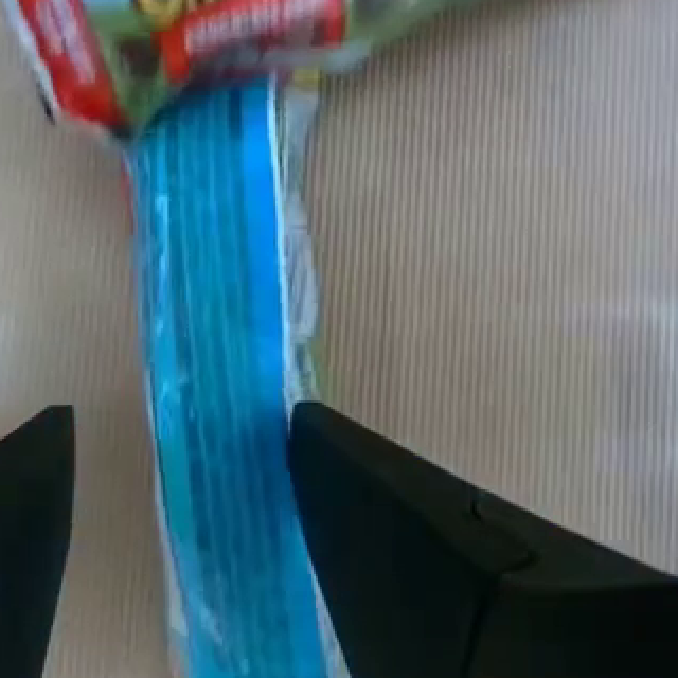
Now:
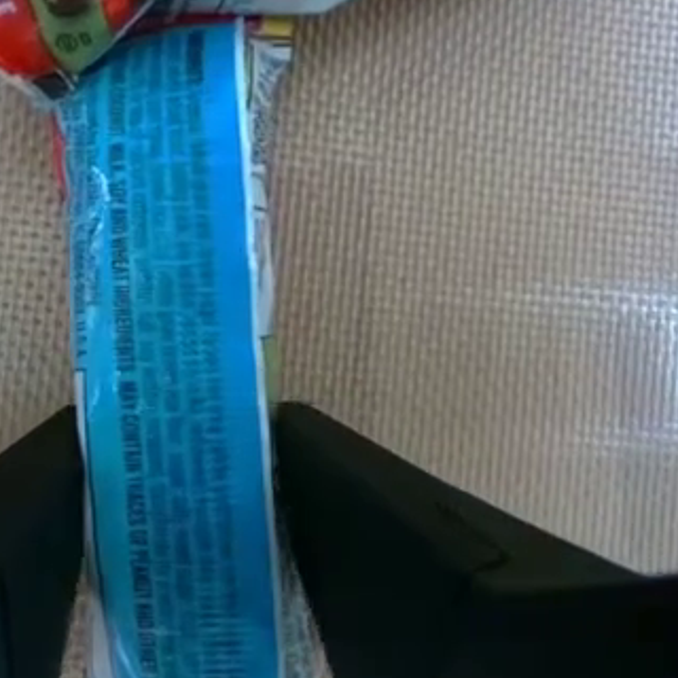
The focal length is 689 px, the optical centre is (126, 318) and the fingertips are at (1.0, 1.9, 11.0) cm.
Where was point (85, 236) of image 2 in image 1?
[151, 259]
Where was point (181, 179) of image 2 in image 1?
[225, 212]
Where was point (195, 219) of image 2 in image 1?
[237, 245]
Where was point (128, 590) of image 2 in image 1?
[196, 562]
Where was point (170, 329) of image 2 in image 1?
[219, 336]
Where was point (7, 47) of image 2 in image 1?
[87, 109]
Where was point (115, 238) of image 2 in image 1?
[174, 261]
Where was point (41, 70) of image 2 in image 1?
[113, 126]
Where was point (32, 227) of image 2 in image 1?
[103, 253]
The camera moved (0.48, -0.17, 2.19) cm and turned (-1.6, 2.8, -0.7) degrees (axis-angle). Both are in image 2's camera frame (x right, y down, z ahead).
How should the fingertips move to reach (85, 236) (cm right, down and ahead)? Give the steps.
Match in image 1: (151, 259)
Lens distortion: small
With the camera's turn undone = (151, 259) rotated by (1.6, -2.8, 0.7) degrees = (118, 240)
Shift in x = 118 − 85 = 33 px
Pixels from centre = 118 − 126 = -8 px
Depth = (focal length × move right − pixels from centre × move ahead) / shift = (689 × 0.48 − (-8) × 2.19) / 33 = (330.72 − (-17.52)) / 33 = 348.24 / 33 = 10.6 cm
Right of the camera = (x − centre x) × depth / focal length = (85 − 126) × 10.6 / 689 = -0.6 cm
Down from the camera = (y − centre y) × depth / focal length = (236 − 318) × 10.6 / 689 = -1.3 cm
Offset = (right, down, depth) − fingertips = (-0.6, -1.3, 10.6) − (1.0, 1.9, 11.0) = (-1.6, -3.2, -0.4) cm
Between the fingers? no
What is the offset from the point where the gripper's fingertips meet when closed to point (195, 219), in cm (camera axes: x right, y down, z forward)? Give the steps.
Match in image 1: (237, 245)
Lens distortion: small
With the camera's turn undone = (237, 245) rotated by (1.6, -2.8, 0.7) degrees = (204, 227)
Shift in x = 204 − 195 = 9 px, too small to triangulate
Depth ≈ 9.3 cm
Right of the camera = (x − centre x) × depth / focal length = (195 − 126) × 9.3 / 689 = 0.9 cm
Down from the camera = (y − centre y) × depth / focal length = (219 − 318) × 9.3 / 689 = -1.3 cm
Offset = (right, down, depth) − fingertips = (0.9, -1.3, 9.3) − (1.0, 1.9, 11.0) = (-0.1, -3.2, -1.7) cm
Between the fingers? no
